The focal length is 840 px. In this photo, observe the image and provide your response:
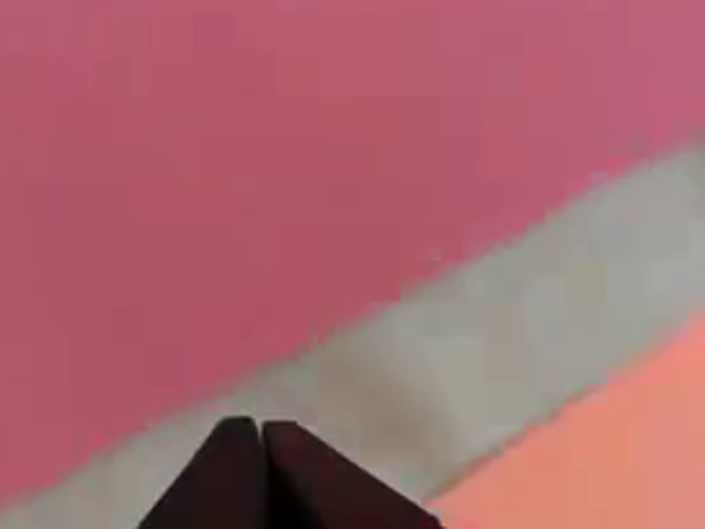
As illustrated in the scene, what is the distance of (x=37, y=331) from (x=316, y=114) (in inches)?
2.17

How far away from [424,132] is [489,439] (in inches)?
1.97

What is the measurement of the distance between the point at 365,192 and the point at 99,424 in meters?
0.056

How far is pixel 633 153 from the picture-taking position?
142 millimetres

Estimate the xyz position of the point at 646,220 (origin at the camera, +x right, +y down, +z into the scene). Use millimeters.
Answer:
(45, -7, 143)

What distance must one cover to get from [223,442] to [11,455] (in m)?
0.052

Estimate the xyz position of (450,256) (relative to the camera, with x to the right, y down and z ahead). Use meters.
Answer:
(0.015, -0.001, 0.137)

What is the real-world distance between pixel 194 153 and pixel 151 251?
17 mm

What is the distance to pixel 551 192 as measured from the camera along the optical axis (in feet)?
0.458

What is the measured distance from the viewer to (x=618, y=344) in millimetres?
143

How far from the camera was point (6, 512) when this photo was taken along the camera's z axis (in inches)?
4.93

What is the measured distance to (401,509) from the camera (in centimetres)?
7.8

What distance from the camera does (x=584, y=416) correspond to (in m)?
0.143

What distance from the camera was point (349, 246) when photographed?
0.439ft

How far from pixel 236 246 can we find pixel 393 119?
3.1cm

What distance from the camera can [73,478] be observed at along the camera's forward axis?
0.127 meters

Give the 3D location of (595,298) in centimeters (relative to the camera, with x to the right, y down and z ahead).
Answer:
(3.7, 0.6, 14.2)

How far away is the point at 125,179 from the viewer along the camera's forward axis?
0.127 metres
